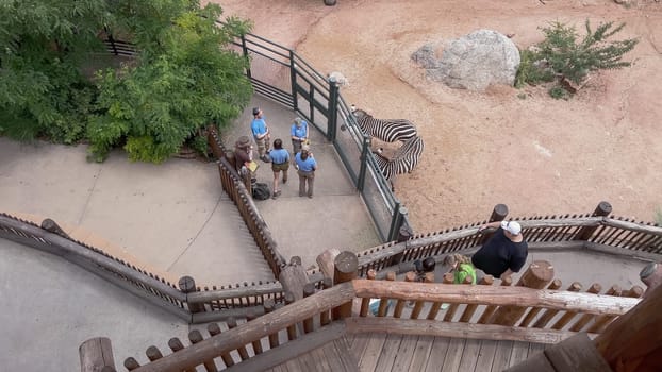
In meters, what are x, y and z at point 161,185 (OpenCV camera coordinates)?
(-3.34, -0.01, 8.73)

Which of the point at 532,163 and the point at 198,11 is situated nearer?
the point at 198,11

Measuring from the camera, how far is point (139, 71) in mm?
8656

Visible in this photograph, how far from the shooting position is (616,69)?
52.0 ft

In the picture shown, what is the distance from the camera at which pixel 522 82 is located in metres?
15.1

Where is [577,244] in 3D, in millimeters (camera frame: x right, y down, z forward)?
(4174, 1001, 7504)

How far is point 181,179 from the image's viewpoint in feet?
29.2

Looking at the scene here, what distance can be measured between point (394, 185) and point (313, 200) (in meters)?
3.75

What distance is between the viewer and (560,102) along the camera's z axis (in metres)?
14.7

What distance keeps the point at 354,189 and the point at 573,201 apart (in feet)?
21.2

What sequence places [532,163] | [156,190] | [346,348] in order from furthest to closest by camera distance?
[532,163]
[156,190]
[346,348]

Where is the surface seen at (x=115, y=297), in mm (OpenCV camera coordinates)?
(-2858, 1475, 5875)

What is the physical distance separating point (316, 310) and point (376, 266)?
3.28 meters

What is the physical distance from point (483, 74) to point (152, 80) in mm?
10783

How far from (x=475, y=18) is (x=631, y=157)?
847 centimetres

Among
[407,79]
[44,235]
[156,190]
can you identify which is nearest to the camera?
[44,235]

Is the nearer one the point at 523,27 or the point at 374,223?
the point at 374,223

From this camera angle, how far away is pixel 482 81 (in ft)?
48.7

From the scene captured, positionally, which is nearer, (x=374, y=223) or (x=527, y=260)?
(x=527, y=260)

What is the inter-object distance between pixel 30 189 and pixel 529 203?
1139 centimetres

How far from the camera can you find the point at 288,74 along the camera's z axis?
501 inches

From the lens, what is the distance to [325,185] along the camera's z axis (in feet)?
30.6

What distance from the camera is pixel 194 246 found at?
779cm
